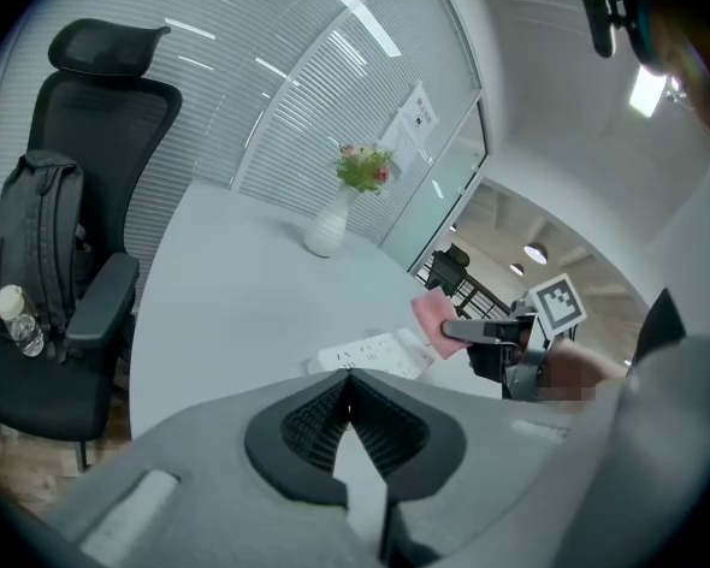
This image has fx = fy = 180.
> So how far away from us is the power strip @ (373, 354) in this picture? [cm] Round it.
23 cm
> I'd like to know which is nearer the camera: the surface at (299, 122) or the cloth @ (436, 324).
the cloth @ (436, 324)
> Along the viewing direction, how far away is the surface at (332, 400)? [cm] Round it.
8 cm
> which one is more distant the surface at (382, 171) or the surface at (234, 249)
the surface at (382, 171)
